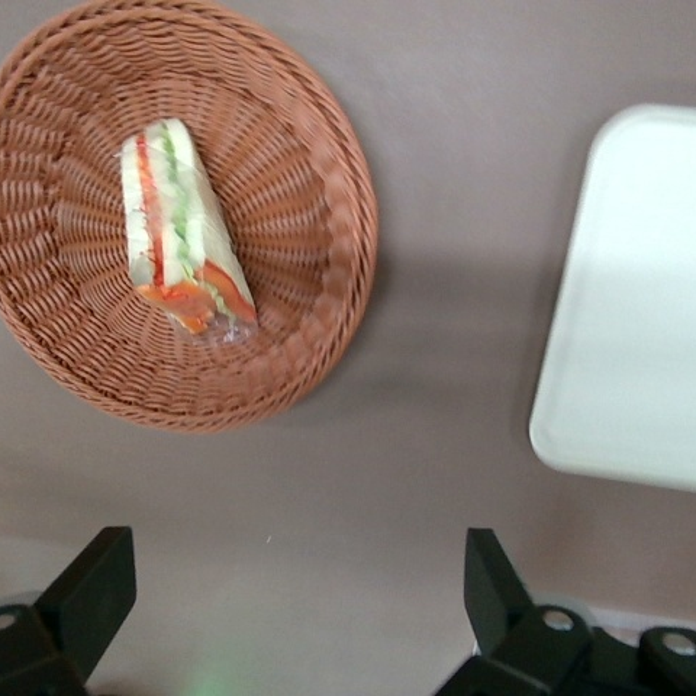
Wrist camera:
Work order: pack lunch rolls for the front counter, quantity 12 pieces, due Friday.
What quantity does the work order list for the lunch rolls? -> 12 pieces
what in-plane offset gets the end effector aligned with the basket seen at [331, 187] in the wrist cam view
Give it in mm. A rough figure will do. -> right by 3 millimeters and up by 129 millimeters
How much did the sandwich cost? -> Can't tell from the photo.
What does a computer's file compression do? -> It shrinks files so they take up less storage space.
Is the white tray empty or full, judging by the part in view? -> Empty
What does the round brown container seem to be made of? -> Woven wicker or rattan
